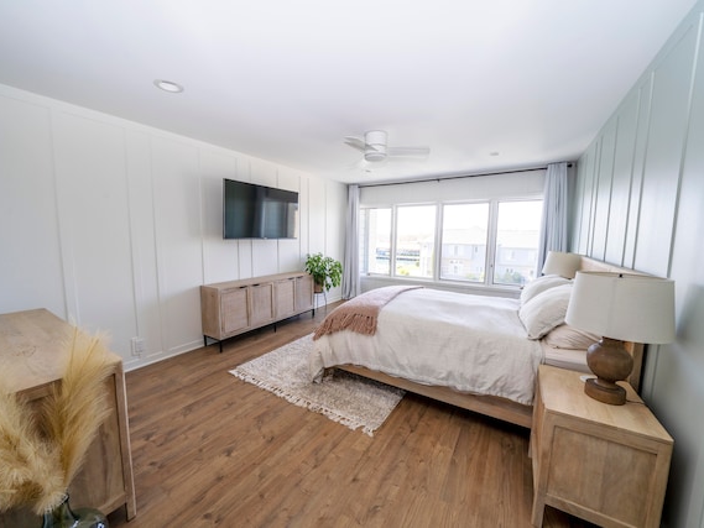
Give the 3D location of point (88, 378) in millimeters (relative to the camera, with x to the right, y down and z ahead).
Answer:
(-806, 351, 852)

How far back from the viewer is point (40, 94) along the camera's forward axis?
7.08 ft

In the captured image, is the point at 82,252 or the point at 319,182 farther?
the point at 319,182

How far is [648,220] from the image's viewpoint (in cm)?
170

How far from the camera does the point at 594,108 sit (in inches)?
95.4

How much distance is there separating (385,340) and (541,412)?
3.77ft

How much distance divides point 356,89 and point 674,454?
2612 millimetres

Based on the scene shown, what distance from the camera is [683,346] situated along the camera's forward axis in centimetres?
133

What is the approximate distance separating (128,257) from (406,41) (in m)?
2.98

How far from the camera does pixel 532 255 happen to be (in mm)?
4597

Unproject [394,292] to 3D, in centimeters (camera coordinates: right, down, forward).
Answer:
(45, 31, 323)

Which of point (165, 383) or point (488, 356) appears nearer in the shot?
point (488, 356)

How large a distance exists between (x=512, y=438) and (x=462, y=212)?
3.74m

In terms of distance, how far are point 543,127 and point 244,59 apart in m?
2.72

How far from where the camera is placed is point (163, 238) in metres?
3.03

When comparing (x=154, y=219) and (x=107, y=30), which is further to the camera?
(x=154, y=219)

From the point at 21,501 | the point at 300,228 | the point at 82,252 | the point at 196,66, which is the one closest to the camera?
the point at 21,501

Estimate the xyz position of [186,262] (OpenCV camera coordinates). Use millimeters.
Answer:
(-1913, -15, 3256)

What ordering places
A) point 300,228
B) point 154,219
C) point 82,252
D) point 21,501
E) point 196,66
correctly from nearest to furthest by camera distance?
1. point 21,501
2. point 196,66
3. point 82,252
4. point 154,219
5. point 300,228

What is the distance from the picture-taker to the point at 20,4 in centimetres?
130

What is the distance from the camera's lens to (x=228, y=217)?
11.2ft

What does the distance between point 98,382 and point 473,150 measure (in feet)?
12.7

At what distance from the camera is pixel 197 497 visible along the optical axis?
5.01 feet
